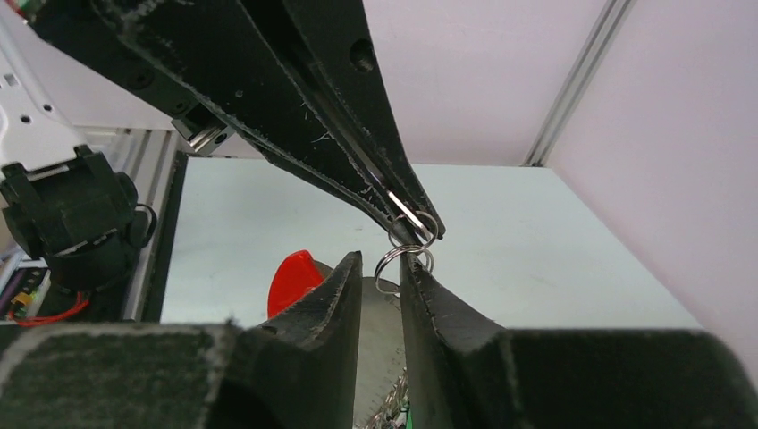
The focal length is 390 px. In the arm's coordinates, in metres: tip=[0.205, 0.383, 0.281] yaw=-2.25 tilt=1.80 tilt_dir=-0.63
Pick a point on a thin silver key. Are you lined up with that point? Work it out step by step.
Thin silver key: at (404, 207)
Spot straight below the gripper: (380, 260)
Offset right in the picture ≈ 0.002 m
Offset up in the picture ≈ 0.000 m
Picture right, in the arm's axes = (cos(yaw), sin(yaw)) = (cos(-2.25), sin(-2.25)) = (-0.628, -0.778)
Picture up, in the arm's axes = (-sin(yaw), cos(yaw)) = (0.778, -0.628)
Move = offset right * picture right + offset up * picture up = 0.002 * (-0.628, -0.778) + 0.000 * (0.778, -0.628) = (-0.001, -0.002) m
New position = tip + move = (0.205, 0.383) + (-0.001, -0.002) = (0.204, 0.381) m
Length of the move = sqrt((-0.001)^2 + (-0.002)^2) = 0.002 m
Lined up (within 0.02 m)? 0.002 < 0.02, so yes
